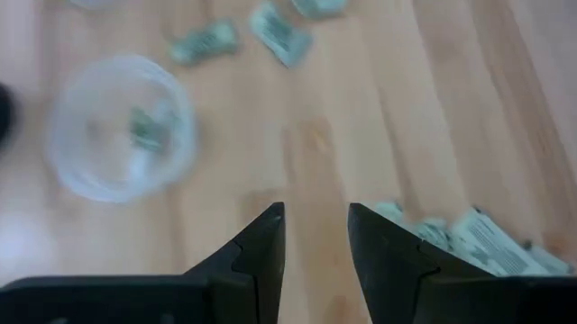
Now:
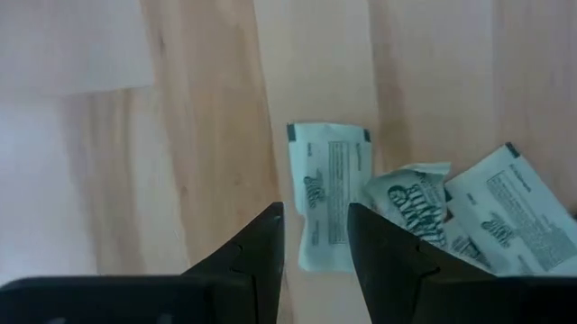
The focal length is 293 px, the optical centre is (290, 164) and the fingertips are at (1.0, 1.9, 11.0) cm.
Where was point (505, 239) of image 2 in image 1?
[485, 261]
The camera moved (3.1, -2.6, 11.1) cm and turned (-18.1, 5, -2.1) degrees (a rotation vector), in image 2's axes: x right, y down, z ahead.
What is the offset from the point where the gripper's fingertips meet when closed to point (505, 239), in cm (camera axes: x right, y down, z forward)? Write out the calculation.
Match in image 1: (485, 261)
Lens distortion: small
Corrected for the turn = (485, 261) rotated by (18.1, -5, 2.1) degrees = (439, 169)
Shift in y = 169 - 239 = -70 px
Pixels from centre = 169 - 164 = 5 px
Depth = (focal length · move down - pixels from centre · move ahead) / shift = (293 · (-2.6) - 5 · 11.1) / (-70) = (-761.8 - 55.5) / (-70) = -817.3 / (-70) = 11.7 cm
Right of the camera ≈ 8.7 cm
Down from the camera ≈ 3.1 cm
Offset = (right, down, depth) - fingertips = (8.7, 3.1, 11.7) - (1.0, 1.9, 11.0) = (7.7, 1.2, 0.7) cm
If I closed now, would that point be between the fingertips? no
